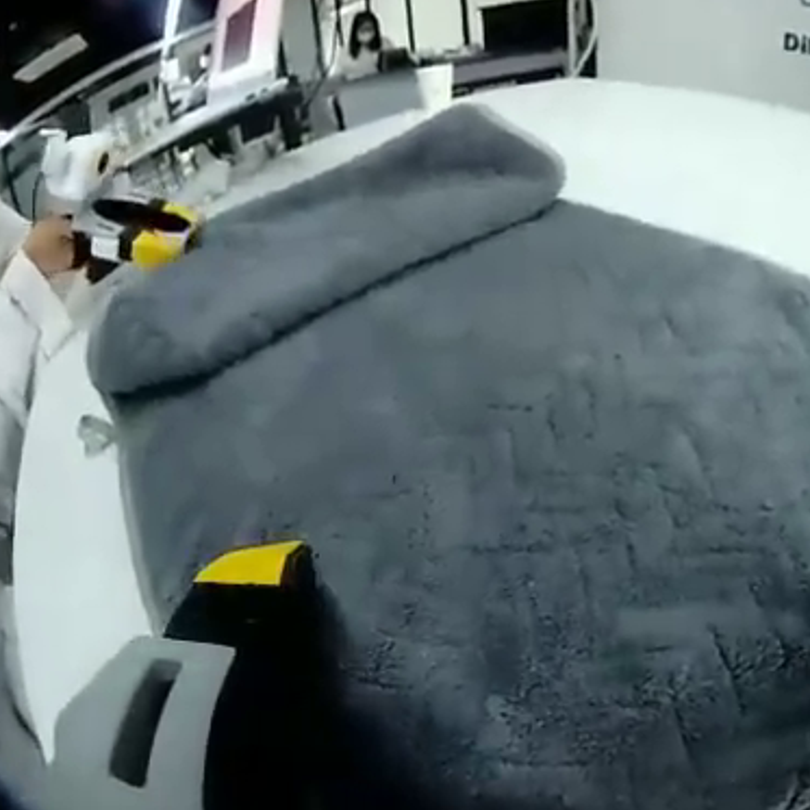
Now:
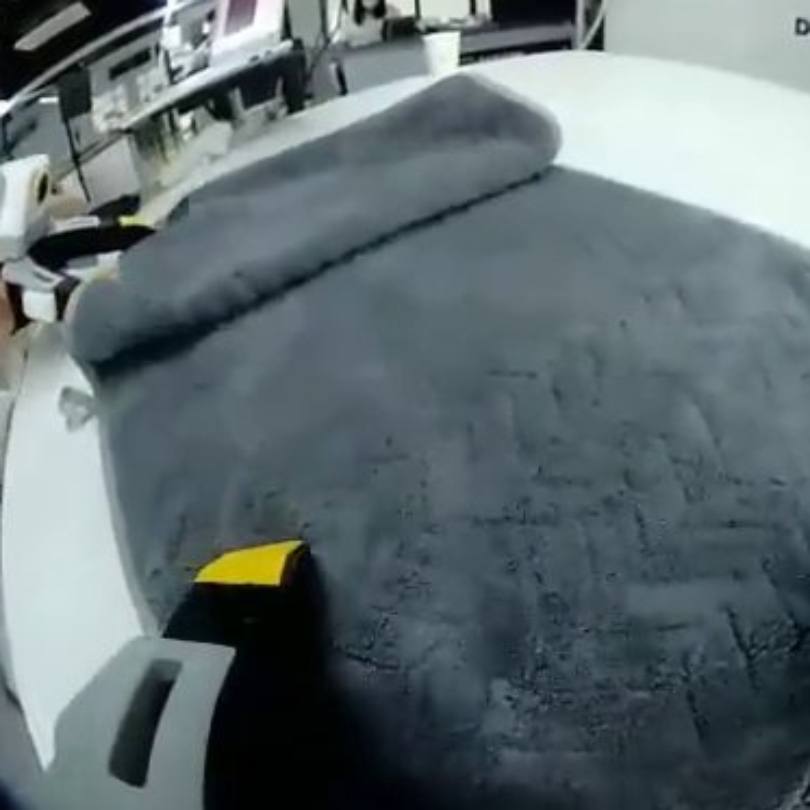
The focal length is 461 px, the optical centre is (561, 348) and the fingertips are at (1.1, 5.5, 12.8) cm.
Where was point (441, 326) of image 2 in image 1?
[445, 362]
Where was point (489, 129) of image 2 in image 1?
[493, 163]
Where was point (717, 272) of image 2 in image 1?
[708, 301]
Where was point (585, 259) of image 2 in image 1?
[581, 292]
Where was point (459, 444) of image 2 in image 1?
[461, 476]
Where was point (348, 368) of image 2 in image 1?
[357, 401]
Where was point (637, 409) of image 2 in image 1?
[629, 440]
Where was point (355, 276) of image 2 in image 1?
[367, 311]
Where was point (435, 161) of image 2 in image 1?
[440, 197]
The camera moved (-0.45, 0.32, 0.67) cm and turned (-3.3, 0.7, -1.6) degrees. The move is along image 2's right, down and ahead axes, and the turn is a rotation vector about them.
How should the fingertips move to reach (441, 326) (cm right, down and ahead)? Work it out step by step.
Match in image 1: (445, 362)
Lens distortion: small
Without the rotation = (445, 362) rotated by (3.3, -0.7, 1.6) degrees = (439, 332)
Shift in y = 332 - 326 = 6 px, too small to triangulate
Depth by eye ~ 17.9 cm
Right of the camera ~ -4.8 cm
Down from the camera ~ -0.8 cm
Offset = (right, down, depth) - fingertips = (-4.8, -0.8, 17.9) - (1.1, 5.5, 12.8) = (-5.9, -6.3, 5.1) cm
Between the fingers? no
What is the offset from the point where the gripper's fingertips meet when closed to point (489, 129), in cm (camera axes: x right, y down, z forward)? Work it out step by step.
Match in image 1: (493, 163)
Lens distortion: too large to triangulate
Depth by eye ~ 28.0 cm
Right of the camera ~ -4.8 cm
Down from the camera ~ -14.6 cm
Offset = (right, down, depth) - fingertips = (-4.8, -14.6, 28.0) - (1.1, 5.5, 12.8) = (-5.9, -20.1, 15.2) cm
Between the fingers? no
